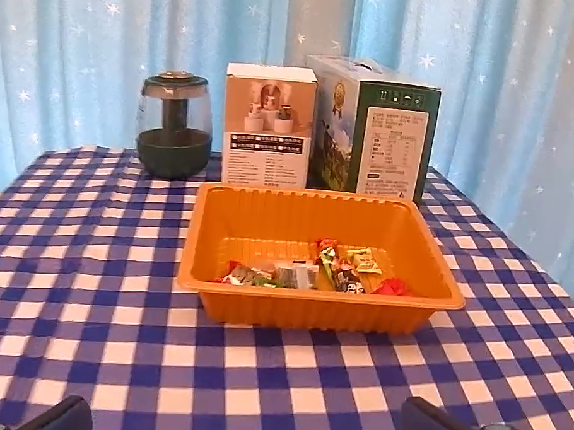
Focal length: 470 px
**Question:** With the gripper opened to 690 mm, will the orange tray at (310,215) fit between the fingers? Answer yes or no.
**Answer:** Yes.

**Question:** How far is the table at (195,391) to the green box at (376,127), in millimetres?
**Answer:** 438 mm

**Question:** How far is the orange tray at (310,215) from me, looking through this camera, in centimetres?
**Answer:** Depth: 59 cm.

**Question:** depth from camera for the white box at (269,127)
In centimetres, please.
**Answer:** I'd say 69 cm.

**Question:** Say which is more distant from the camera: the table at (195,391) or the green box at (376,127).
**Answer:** Looks like the green box.

